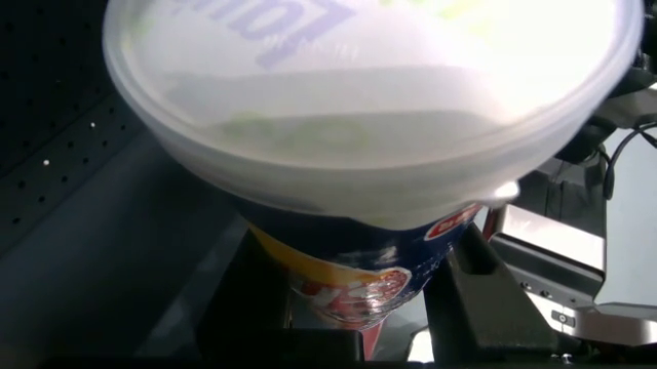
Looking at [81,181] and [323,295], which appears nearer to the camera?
[323,295]

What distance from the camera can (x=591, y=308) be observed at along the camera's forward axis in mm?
434

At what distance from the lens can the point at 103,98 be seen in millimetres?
317

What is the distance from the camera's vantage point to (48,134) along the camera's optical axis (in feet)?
0.938

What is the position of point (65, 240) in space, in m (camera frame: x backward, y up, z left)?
(-0.296, -0.045, 0.230)

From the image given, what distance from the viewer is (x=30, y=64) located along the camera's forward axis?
25.7 cm

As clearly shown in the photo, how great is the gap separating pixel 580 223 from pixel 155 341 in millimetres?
532

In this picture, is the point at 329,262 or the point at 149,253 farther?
the point at 149,253

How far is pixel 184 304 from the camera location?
0.872ft

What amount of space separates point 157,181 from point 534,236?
47.4cm

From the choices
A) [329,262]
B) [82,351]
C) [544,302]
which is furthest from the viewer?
[544,302]

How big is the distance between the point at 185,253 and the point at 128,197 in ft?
0.288

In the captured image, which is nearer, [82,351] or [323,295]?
[323,295]

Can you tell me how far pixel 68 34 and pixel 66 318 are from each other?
0.737 ft

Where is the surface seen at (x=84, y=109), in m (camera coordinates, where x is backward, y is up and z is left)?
(-0.305, 0.072, 0.219)

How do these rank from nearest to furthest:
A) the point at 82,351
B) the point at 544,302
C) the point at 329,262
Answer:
the point at 329,262 < the point at 82,351 < the point at 544,302

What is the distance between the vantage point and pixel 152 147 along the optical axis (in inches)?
14.07

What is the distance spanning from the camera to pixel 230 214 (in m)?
0.313

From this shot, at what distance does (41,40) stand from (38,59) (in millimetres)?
15

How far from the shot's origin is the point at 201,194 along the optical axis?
32.5cm

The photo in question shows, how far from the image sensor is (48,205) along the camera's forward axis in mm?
306

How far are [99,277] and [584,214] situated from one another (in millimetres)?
589

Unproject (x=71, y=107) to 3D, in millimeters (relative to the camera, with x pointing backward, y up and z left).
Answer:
(-294, 71, 223)
